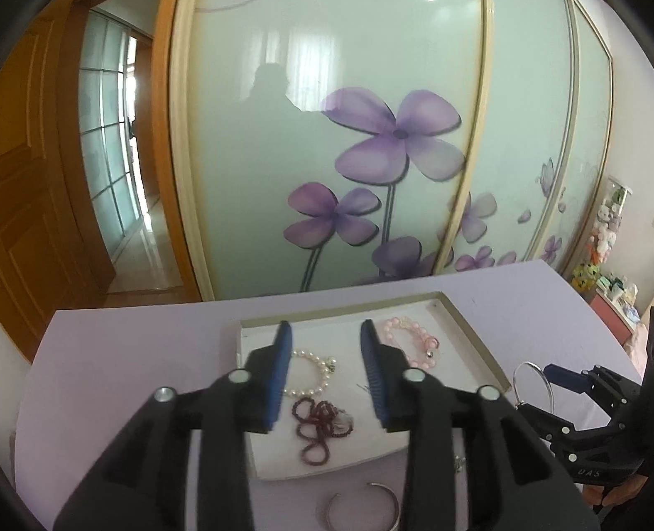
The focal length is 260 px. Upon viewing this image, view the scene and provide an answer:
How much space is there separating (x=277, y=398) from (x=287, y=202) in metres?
0.603

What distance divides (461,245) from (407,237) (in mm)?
331

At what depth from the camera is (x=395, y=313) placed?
1.139 ft

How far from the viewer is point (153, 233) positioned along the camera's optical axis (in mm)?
1967

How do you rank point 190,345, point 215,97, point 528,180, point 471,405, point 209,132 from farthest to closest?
point 528,180 > point 209,132 > point 215,97 > point 190,345 > point 471,405

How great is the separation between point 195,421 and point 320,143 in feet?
1.994

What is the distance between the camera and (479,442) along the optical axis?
0.051 metres

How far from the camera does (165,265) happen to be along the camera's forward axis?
1.630 metres

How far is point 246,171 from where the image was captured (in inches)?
21.91

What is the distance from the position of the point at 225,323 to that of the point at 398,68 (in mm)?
668

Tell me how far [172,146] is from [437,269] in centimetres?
95.0

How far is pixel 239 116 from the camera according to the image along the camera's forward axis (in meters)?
0.473

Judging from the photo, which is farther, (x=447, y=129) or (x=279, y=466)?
(x=447, y=129)

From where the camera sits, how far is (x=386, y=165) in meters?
0.636

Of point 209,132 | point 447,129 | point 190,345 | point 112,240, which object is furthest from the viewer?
point 112,240

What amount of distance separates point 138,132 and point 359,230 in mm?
3177

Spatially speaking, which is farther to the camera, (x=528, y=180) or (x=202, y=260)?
(x=528, y=180)

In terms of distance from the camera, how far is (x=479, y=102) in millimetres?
553

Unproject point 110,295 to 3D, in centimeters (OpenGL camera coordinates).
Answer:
(-149.4, -20.8, -127.9)

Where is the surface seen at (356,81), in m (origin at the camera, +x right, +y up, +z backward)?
(0.069, 0.434, -0.483)

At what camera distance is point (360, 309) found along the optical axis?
338mm

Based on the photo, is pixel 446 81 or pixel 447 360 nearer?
pixel 447 360

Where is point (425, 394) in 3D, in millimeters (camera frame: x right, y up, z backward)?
(31, -40, -68)
